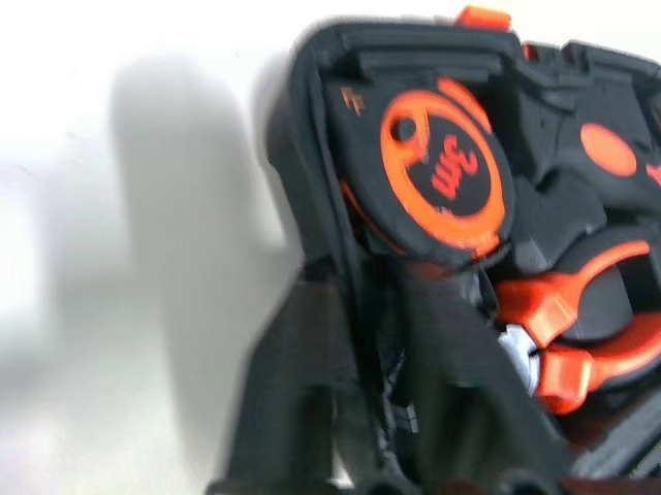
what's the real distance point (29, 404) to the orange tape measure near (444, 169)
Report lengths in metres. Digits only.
0.111
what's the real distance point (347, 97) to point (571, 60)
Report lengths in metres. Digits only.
0.119
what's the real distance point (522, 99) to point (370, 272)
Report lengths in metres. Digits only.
0.090
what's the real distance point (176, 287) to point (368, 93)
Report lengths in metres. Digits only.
0.069
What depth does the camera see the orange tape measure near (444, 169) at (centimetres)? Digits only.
10.5
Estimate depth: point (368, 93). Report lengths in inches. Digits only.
3.9
